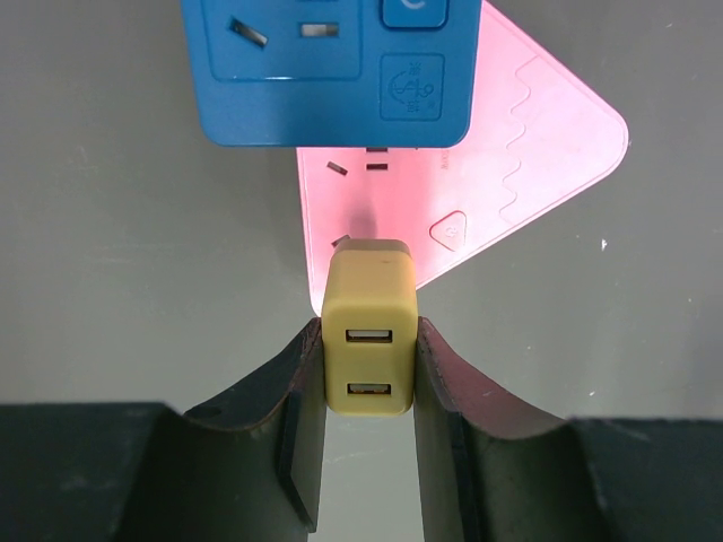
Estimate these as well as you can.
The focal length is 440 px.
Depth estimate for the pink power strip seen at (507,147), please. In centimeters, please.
About 15.0 centimeters

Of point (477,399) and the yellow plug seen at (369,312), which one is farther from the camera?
The yellow plug seen at (369,312)

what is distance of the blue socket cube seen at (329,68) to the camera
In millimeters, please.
About 104 millimeters

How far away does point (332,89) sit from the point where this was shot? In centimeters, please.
About 10.6 centimeters

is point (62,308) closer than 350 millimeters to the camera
Yes

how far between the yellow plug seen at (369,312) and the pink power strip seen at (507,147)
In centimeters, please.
About 7.8 centimeters

